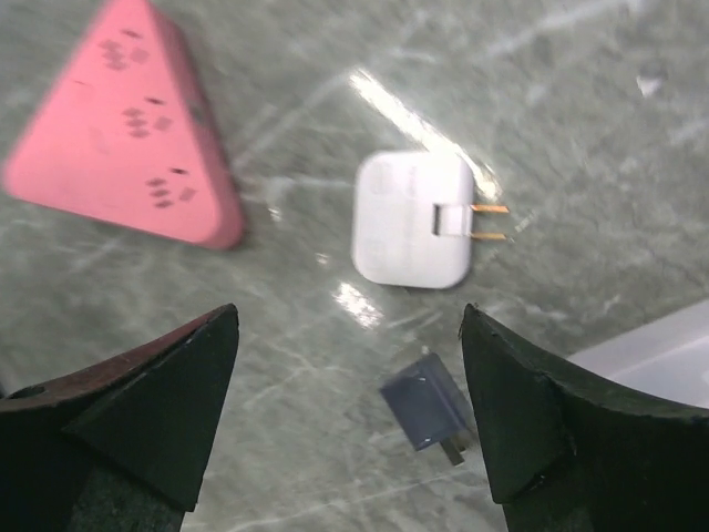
Viewing this image upside down (turned, not mirrored), which side of the pink socket block near (x=123, y=137) is the white plug near (x=410, y=222) on, right or left?
left
To make space for a caption beside the pink socket block near (x=123, y=137), away from the small dark grey plug near (x=427, y=411), should the image be padded on the left or right edge?
left
After turning the picture upside down, would the white plug near (x=410, y=222) end up nearer the top edge than the small dark grey plug near (x=427, y=411)?
no
